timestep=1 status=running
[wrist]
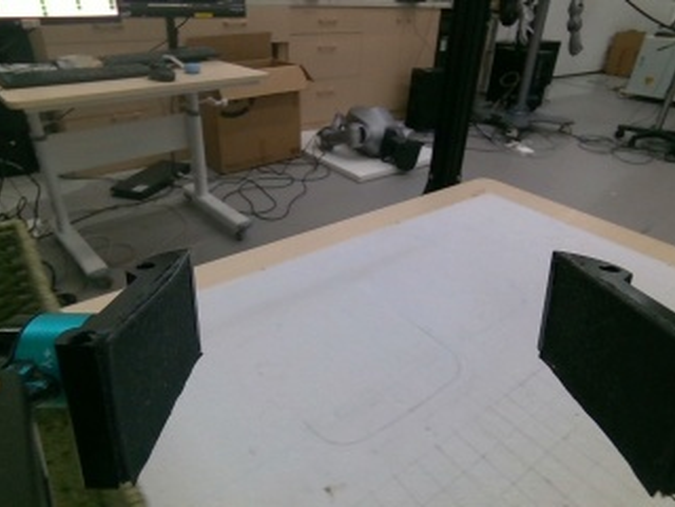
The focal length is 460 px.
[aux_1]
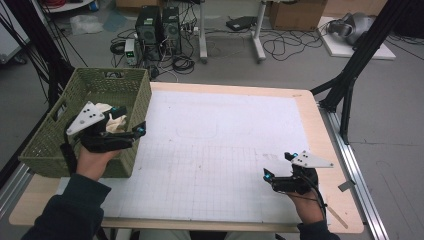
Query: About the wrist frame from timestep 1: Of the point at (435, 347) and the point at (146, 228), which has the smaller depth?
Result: the point at (435, 347)
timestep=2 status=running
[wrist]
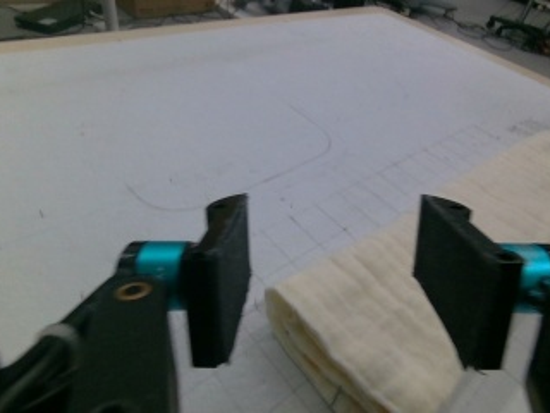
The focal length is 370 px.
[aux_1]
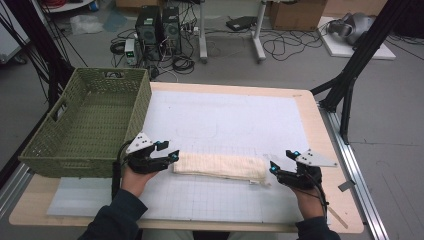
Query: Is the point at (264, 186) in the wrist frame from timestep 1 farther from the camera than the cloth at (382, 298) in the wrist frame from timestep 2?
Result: yep
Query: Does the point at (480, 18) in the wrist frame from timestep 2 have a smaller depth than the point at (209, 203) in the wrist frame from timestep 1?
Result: nope
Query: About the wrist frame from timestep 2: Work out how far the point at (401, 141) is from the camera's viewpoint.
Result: ~28.5 cm
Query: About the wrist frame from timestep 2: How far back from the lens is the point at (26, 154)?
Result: ~22.3 cm
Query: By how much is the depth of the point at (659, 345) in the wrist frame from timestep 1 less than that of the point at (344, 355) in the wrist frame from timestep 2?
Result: 6.2 cm
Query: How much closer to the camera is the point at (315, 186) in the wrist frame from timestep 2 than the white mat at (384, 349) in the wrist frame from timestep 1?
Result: 16.4 cm
